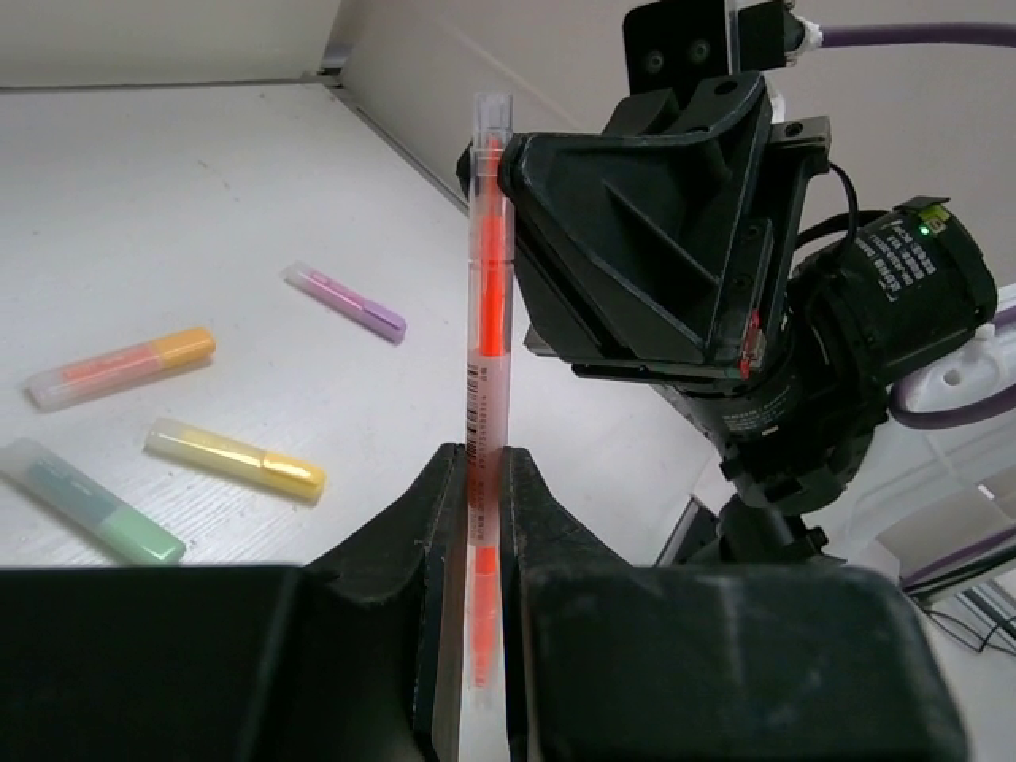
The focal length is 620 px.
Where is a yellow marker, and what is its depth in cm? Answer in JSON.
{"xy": [178, 440], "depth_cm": 41.1}
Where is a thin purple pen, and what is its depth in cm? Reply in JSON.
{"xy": [311, 281], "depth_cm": 56.4}
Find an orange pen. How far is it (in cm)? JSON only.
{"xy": [492, 215], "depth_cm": 13.2}
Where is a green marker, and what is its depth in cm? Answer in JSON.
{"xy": [29, 464], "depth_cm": 36.0}
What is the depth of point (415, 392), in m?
0.555
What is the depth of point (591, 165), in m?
0.147
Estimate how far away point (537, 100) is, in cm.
76.5
